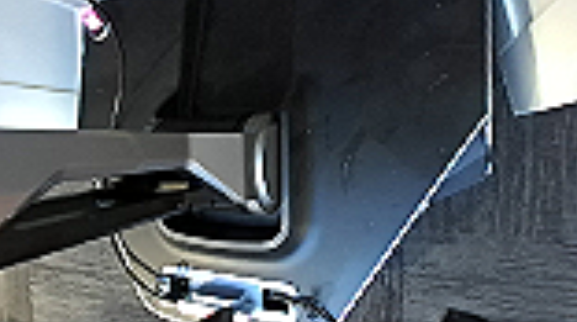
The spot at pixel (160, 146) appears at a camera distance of 10.2in.
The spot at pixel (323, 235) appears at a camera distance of 15.9in.
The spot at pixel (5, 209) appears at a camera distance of 6.2in.
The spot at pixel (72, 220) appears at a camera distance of 8.1in.
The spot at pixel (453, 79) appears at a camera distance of 14.5in.
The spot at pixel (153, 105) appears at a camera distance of 20.5in.
